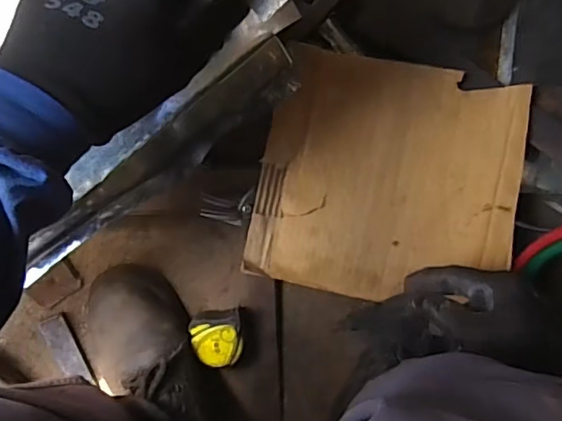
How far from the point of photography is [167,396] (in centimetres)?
57.8

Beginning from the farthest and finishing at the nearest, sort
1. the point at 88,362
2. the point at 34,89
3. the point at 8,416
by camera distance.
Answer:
the point at 88,362 > the point at 8,416 > the point at 34,89

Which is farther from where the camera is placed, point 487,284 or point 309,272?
point 309,272

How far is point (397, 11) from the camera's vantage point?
23.97 inches

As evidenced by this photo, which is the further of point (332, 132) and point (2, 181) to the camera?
point (332, 132)

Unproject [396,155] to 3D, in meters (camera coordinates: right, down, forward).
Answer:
(0.127, -0.061, 0.586)

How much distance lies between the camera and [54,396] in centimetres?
45.4

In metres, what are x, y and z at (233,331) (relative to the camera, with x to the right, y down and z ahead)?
(-0.057, 0.145, 0.635)

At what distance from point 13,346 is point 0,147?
1.753 feet

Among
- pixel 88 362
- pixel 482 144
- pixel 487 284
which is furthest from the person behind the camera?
pixel 88 362

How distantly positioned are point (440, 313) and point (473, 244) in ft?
0.559

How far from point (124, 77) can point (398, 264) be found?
390mm

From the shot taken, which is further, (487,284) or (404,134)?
(404,134)

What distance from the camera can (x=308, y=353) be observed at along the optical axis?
672mm

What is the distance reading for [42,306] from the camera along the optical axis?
67.9 cm

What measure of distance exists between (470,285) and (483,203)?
17.1 centimetres

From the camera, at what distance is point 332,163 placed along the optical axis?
0.595 m

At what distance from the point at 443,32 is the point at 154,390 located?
0.512 m

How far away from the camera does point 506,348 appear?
0.393m

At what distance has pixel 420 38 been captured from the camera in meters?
0.608

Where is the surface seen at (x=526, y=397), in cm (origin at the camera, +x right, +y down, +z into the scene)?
(10.8, 8.3, 23.4)

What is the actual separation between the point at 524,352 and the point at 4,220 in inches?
13.93

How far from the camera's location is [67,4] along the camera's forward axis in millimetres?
275
